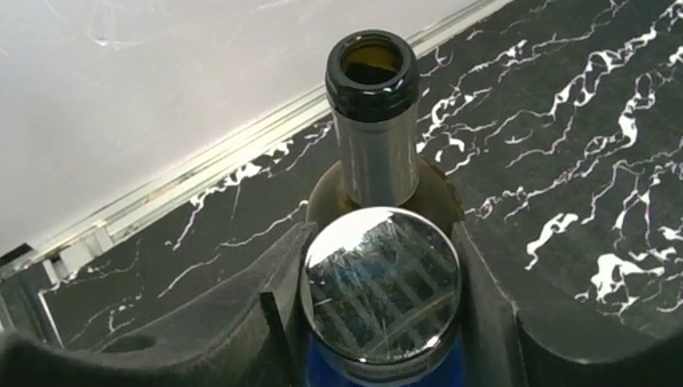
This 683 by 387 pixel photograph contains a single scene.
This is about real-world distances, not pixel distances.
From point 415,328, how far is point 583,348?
5.1cm

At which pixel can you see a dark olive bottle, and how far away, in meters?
(370, 120), 0.173 meters

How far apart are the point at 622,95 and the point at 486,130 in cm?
13.2

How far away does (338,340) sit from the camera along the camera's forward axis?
11.6 cm

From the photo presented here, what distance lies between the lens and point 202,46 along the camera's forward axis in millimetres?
472

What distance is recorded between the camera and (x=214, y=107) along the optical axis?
53.1cm

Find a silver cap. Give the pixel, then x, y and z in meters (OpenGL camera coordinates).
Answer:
[382, 287], at (0.009, -0.019, -0.119)

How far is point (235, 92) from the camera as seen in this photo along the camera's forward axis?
53.4 cm

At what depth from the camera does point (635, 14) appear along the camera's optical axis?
545 mm

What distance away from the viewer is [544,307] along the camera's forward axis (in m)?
0.086

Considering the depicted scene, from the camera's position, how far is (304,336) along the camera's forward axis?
12.0 cm

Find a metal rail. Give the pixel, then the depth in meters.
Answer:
[159,186], 0.540 meters

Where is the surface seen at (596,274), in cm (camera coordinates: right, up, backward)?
(19.4, -6.1, -42.6)

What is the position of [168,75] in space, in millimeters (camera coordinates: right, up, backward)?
(-139, 96, -476)

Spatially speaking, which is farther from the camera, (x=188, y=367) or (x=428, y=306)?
(x=428, y=306)

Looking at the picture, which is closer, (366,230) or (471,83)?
(366,230)

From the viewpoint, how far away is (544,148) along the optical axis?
1.582 feet

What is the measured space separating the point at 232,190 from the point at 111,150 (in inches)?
4.27

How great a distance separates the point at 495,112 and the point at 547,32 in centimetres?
11.4
